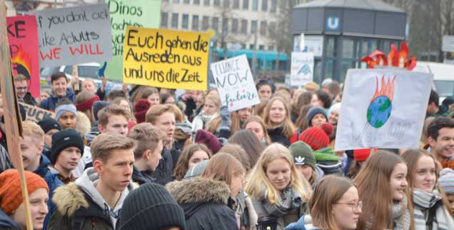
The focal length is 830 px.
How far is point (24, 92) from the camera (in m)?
9.758
